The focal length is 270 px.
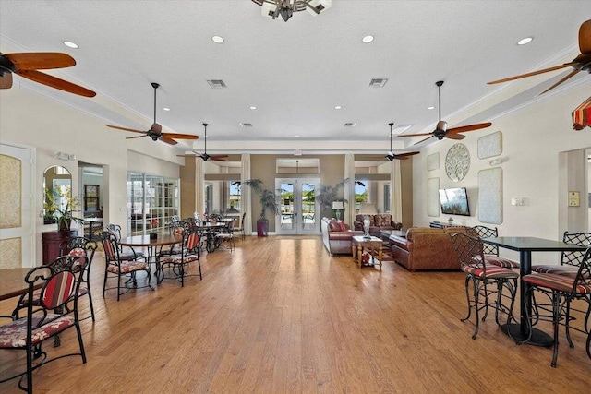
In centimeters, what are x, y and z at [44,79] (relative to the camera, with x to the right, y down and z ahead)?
(-251, -117, 273)

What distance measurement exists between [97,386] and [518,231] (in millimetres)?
7429

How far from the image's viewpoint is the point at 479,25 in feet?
11.5

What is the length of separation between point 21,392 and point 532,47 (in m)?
6.99

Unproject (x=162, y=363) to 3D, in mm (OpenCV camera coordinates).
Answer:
(-1196, 1490, 2449)

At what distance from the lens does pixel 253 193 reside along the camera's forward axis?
11508mm

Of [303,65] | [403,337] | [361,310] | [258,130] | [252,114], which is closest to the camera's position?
[403,337]

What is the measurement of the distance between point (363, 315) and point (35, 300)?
11.5 feet

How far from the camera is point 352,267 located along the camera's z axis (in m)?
5.85

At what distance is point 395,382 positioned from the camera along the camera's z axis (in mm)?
2186

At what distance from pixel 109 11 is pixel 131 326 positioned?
371cm

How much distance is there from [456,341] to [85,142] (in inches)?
311

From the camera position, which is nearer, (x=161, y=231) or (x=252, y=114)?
(x=252, y=114)

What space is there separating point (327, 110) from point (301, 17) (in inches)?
144

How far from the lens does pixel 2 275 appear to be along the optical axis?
8.05ft

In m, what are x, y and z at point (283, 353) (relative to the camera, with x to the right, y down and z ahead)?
(-0.12, 1.49, 2.60)

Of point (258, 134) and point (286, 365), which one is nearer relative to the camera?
point (286, 365)

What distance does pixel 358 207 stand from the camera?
11414mm

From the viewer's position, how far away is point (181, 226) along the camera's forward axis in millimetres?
6230

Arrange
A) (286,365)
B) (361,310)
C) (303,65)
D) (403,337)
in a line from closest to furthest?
1. (286,365)
2. (403,337)
3. (361,310)
4. (303,65)

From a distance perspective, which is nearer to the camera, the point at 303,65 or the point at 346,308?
the point at 346,308

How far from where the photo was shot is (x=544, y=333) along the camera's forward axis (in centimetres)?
288

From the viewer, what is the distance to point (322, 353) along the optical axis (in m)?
2.59
